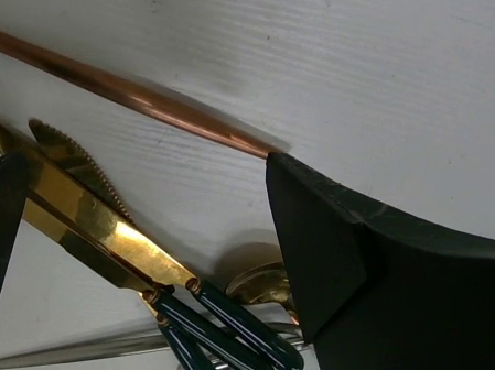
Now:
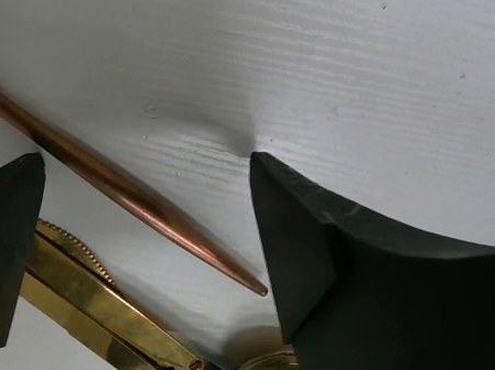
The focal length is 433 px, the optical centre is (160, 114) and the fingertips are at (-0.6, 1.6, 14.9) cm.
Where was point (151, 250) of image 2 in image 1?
[151, 159]
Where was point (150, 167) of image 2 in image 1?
[153, 67]
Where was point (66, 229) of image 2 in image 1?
[72, 136]
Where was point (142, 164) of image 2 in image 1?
[147, 66]
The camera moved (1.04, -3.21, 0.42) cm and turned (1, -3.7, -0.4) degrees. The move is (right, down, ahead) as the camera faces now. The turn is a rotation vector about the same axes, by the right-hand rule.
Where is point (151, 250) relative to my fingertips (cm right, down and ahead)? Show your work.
In image 1: (151, 159)
Lens distortion: small
With the camera's turn undone = (151, 159) rotated by (-1, 3.7, 0.4) degrees = (179, 167)
Parallax in y = 167 − 250 = -83 px
Pixels from centre = 167 − 114 = 53 px
Depth = (focal length × move down − pixels from centre × move ahead) / parallax = (433 × (-3.21) − 53 × 0.42) / (-83) = (-1389.93 − 22.26) / (-83) = -1412.19 / (-83) = 17.0 cm
Right of the camera = (x − centre x) × depth / focal length = (151 − 160) × 17.0 / 433 = -0.4 cm
Down from the camera = (y − centre y) × depth / focal length = (250 − 114) × 17.0 / 433 = 5.3 cm
Offset = (right, down, depth) − fingertips = (-0.4, 5.3, 17.0) − (-0.6, 1.6, 14.9) = (0.2, 3.7, 2.1) cm
Between the fingers? no
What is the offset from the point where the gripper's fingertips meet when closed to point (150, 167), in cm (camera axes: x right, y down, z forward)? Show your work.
In image 1: (153, 67)
Lens distortion: small
With the camera's turn undone = (153, 67) rotated by (-1, 3.7, 0.4) degrees = (181, 75)
Parallax in y = 75 − 167 = -92 px
Pixels from centre = 75 − 114 = -39 px
Depth = (focal length × move down − pixels from centre × move ahead) / parallax = (433 × (-3.21) − (-39) × 0.42) / (-92) = (-1389.93 − (-16.38)) / (-92) = -1373.55 / (-92) = 14.9 cm
Right of the camera = (x − centre x) × depth / focal length = (150 − 160) × 14.9 / 433 = -0.3 cm
Down from the camera = (y − centre y) × depth / focal length = (167 − 114) × 14.9 / 433 = 1.8 cm
Offset = (right, down, depth) − fingertips = (-0.3, 1.8, 14.9) − (-0.6, 1.6, 14.9) = (0.3, 0.2, 0.0) cm
Between the fingers? yes
